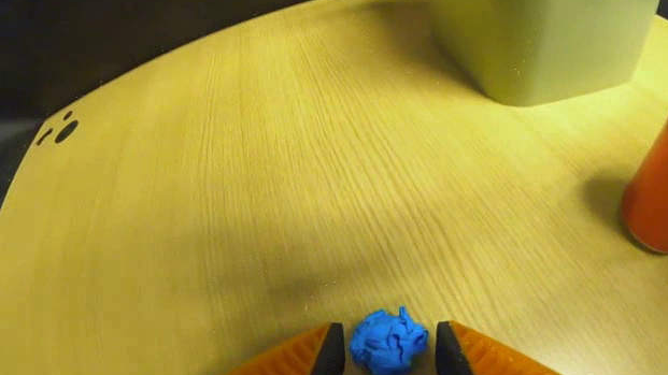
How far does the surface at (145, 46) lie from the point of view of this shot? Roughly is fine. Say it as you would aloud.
Forty-seven centimetres.
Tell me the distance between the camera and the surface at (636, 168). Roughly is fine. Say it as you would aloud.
Seventeen centimetres.
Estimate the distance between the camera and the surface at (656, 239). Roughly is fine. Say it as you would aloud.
Thirteen centimetres.
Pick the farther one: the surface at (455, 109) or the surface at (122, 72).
The surface at (122, 72).
